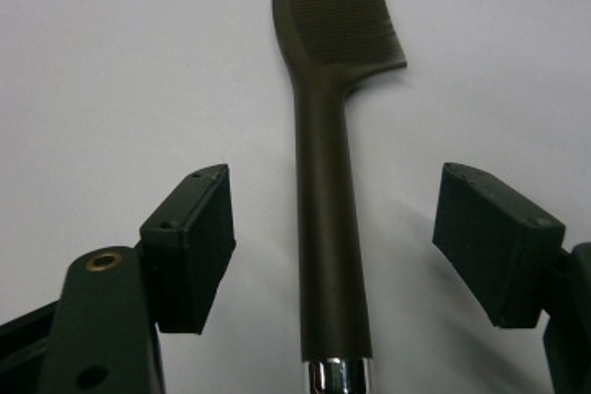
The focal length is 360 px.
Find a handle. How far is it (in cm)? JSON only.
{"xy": [335, 335], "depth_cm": 8.1}
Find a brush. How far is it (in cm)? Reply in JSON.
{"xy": [335, 33], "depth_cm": 14.7}
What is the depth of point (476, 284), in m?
0.079
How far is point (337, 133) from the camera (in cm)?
12.3
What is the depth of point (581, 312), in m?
0.057
